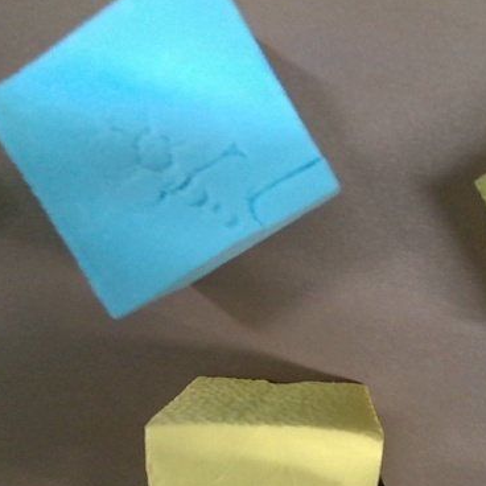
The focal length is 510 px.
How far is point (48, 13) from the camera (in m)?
0.166
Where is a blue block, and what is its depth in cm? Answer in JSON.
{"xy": [160, 143], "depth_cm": 11.3}
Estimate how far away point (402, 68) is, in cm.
16.1
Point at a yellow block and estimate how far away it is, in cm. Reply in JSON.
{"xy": [263, 468], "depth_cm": 12.0}
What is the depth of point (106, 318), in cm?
18.2
